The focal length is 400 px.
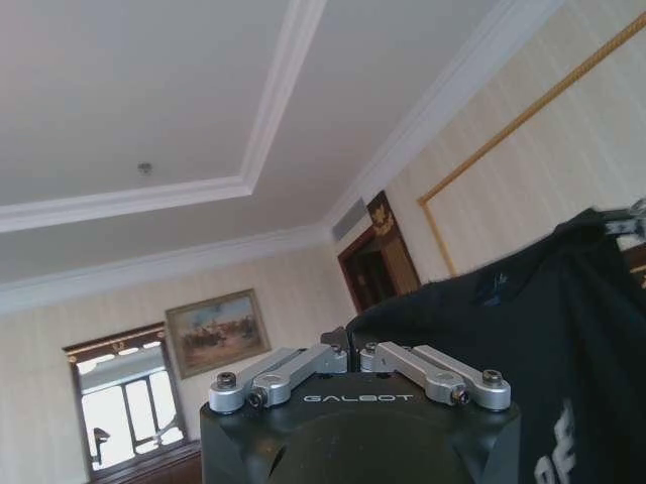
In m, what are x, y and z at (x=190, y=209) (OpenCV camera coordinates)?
(-0.979, -0.280, 2.904)

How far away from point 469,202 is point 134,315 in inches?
108.87

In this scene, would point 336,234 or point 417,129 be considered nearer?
point 417,129

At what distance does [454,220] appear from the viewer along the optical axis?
255.4cm

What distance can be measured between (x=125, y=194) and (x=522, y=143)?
94.77 inches

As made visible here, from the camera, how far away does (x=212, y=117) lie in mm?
2218

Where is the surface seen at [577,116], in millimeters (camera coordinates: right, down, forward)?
(1129, -585, 1757)

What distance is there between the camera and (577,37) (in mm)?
1705

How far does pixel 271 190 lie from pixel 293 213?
644 mm

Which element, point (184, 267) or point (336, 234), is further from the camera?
point (336, 234)

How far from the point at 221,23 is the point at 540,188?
66.06 inches

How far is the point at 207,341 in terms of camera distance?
343.4 centimetres

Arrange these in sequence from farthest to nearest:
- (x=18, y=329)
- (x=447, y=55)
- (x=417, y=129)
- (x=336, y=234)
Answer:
(x=336, y=234)
(x=18, y=329)
(x=417, y=129)
(x=447, y=55)

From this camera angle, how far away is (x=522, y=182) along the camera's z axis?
2.06 m

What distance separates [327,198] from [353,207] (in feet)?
0.84

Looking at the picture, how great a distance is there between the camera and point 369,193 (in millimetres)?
3352

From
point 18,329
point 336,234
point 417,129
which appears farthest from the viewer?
point 336,234

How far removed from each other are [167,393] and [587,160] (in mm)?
3212

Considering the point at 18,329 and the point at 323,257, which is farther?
the point at 323,257

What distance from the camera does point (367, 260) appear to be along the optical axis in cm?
392.5

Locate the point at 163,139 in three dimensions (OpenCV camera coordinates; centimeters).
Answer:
(-91.6, -61.3, 225.0)

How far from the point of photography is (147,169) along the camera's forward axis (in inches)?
97.29

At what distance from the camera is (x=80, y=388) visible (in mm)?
2973
